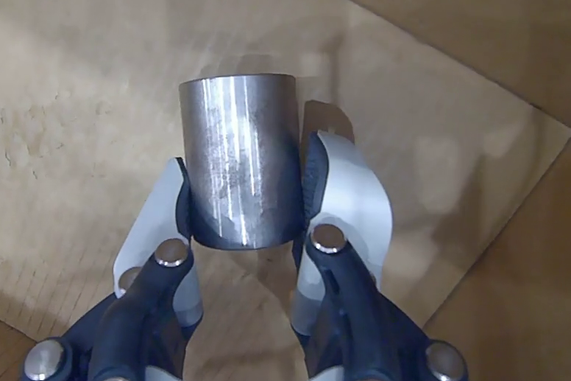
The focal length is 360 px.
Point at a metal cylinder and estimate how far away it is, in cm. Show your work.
Pixel: (239, 122)
Endpoints: (236, 75), (250, 248)
Size in pixels = √((250 - 236)² + (248 - 75)²) = 174 px
Actual size ≈ 5.0 cm
Distance = focal length × actual size / size in pixels = 360 × 5.0 / 174 = 10.3 cm
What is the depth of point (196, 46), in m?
0.142
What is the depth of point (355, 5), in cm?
13.2
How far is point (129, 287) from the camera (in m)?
0.081
